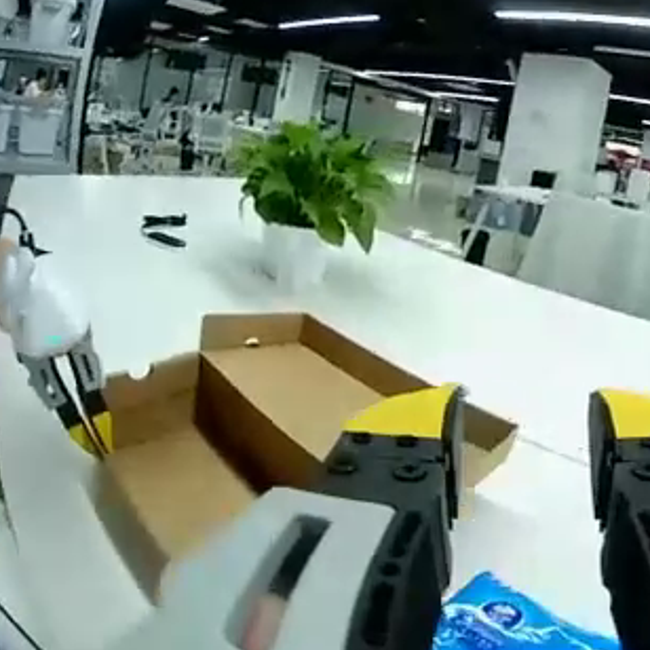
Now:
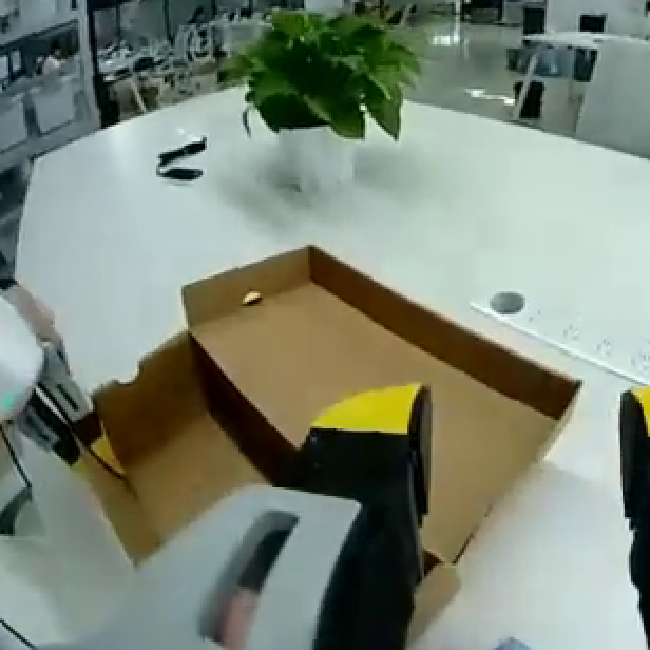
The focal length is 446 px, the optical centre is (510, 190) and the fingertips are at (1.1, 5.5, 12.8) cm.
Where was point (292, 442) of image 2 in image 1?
[310, 451]
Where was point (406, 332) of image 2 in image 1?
[380, 387]
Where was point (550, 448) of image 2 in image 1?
[492, 476]
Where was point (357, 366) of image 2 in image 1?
[342, 403]
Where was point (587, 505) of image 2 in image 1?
[522, 530]
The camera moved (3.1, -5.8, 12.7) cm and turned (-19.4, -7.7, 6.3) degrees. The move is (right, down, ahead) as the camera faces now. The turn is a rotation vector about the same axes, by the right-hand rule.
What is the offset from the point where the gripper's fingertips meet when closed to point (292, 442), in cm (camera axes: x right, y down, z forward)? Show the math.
In image 1: (310, 451)
Lens distortion: large, but it mostly cancels out here
Corrected for the turn = (310, 451) rotated by (19.4, 7.7, -6.3) degrees = (415, 283)
Disparity in y = 283 - 442 = -159 px
Pixels from centre = 283 - 190 = 93 px
Depth = (focal length * move down - pixels from centre * move ahead) / disparity = (446 * (-5.8) - 93 * 12.7) / (-159) = (-2586.8 - 1181.1) / (-159) = -3767.9 / (-159) = 23.7 cm
Right of the camera: about -14.6 cm
Down from the camera: about 16.9 cm
From the fingertips = (right, down, depth) - fingertips = (-14.6, 16.9, 23.7) - (1.1, 5.5, 12.8) = (-15.7, 11.4, 10.9) cm
Between the fingers? no
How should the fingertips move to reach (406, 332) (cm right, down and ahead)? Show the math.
In image 1: (380, 387)
Lens distortion: too large to triangulate
Depth by eye: about 36.7 cm
Right of the camera: about -9.1 cm
Down from the camera: about 12.3 cm
From the fingertips = (right, down, depth) - fingertips = (-9.1, 12.3, 36.7) - (1.1, 5.5, 12.8) = (-10.2, 6.8, 23.9) cm
Between the fingers? no
